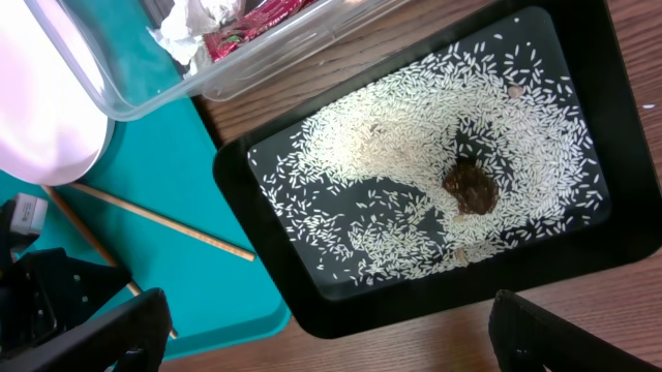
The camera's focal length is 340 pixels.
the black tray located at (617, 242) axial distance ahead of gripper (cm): 13.3
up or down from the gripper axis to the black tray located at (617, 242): down
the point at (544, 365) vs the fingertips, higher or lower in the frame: lower
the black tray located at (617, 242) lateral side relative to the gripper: right
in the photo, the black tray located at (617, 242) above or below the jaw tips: above
